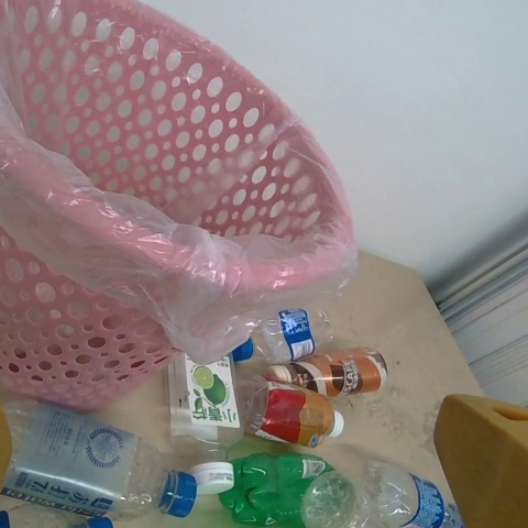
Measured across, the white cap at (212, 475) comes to thirty-two millimetres.
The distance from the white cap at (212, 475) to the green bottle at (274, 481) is fifty-nine millimetres.
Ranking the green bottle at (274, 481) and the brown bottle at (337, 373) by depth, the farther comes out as the brown bottle.
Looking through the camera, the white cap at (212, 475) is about three hundred sixty-one millimetres away.
